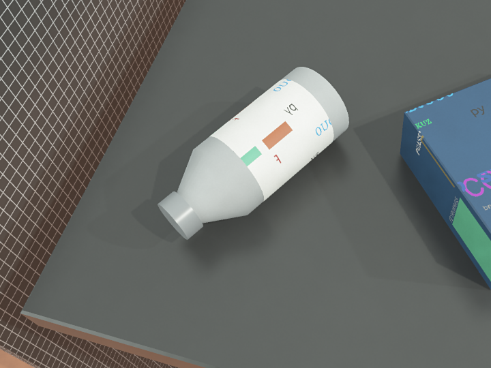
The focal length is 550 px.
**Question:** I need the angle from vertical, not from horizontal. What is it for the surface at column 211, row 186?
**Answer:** 49°.

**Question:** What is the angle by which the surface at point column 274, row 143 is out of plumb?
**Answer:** 51°.

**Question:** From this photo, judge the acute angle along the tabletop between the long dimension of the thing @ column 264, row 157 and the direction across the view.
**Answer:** 41°.

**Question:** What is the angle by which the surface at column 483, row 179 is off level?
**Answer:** 0°.

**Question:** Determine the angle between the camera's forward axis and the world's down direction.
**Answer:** 34°.

